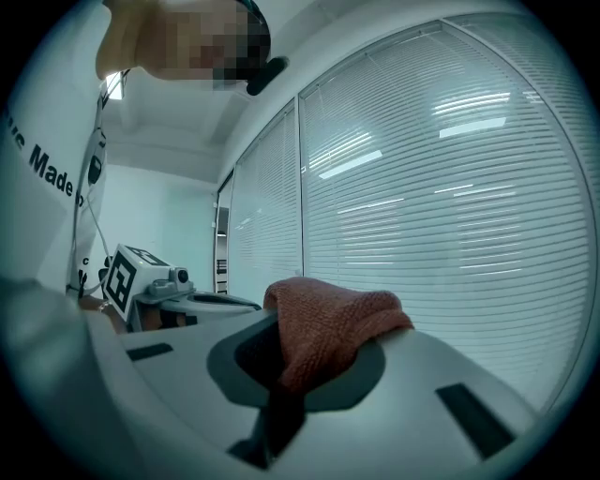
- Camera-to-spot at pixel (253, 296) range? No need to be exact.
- Approx. 93 cm.
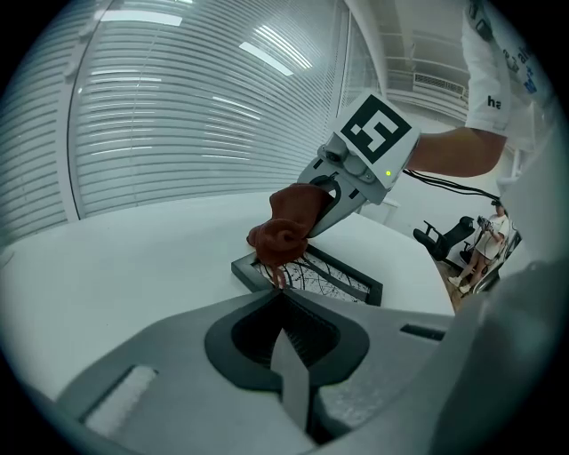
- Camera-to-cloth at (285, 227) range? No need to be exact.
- Approx. 16 cm.
